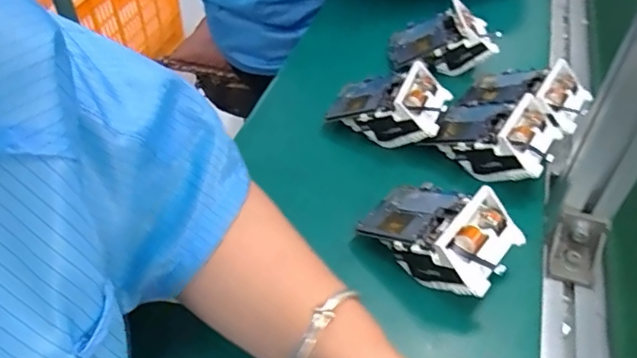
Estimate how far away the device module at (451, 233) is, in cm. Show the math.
Endpoints: (396, 187), (502, 274)
Actual size ≈ 10.8 cm
Size in the image = √((502 - 396)² + (274 - 187)²) = 137 px
Focal length ≈ 530 px
Distance from the camera = focal length · actual size / size in the image = 530 · 10.8 / 137 = 41.8 cm
